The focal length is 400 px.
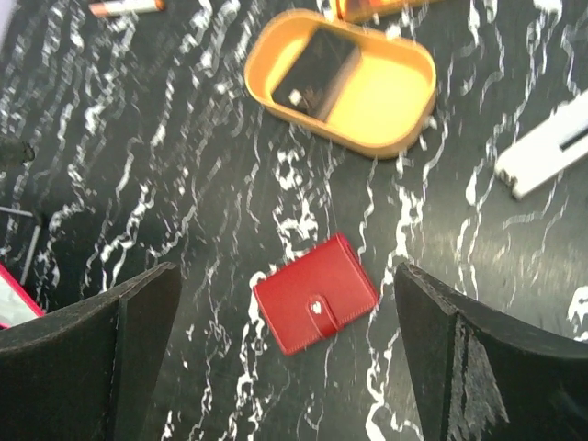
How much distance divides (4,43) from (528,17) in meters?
0.76

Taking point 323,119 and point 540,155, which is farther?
point 323,119

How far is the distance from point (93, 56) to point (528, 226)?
23.46 inches

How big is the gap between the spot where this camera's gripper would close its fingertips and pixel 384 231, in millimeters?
245

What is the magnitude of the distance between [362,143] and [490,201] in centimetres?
12.4

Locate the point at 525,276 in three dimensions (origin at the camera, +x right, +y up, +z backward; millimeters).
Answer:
(194, -47, -326)

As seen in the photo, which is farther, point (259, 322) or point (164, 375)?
point (164, 375)

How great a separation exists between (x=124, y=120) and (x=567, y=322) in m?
0.54

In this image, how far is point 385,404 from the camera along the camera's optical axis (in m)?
0.35

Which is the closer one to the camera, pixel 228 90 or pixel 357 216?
pixel 357 216

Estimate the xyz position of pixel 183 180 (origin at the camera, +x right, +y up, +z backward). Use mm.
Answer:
(-131, 47, -478)

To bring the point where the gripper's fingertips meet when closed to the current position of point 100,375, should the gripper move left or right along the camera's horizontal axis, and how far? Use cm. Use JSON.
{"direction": "left", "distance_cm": 4.1}

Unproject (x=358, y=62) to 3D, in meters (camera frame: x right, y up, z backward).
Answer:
(0.065, 0.158, -0.399)

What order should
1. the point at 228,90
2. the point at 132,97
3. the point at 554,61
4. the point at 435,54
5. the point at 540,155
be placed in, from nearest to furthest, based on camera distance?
1. the point at 540,155
2. the point at 554,61
3. the point at 435,54
4. the point at 228,90
5. the point at 132,97

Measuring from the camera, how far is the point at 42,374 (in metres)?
0.07

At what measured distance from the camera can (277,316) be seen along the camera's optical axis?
0.38 metres

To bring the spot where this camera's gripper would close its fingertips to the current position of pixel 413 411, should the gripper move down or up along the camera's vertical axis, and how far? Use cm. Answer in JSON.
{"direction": "down", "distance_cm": 14.7}

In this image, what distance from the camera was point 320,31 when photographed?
0.40m

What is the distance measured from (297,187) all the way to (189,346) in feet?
0.68

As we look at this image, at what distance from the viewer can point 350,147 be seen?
1.298ft

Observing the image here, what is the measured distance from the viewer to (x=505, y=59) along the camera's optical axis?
1.189 feet

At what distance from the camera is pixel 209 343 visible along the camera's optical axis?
0.43m

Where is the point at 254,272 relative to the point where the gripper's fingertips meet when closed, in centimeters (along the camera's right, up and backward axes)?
(-3.9, -3.6, -27.2)

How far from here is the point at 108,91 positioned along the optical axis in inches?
21.71

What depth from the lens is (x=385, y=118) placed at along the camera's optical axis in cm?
38.8

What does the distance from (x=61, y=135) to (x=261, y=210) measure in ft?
1.14

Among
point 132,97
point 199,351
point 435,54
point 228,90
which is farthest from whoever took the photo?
point 132,97
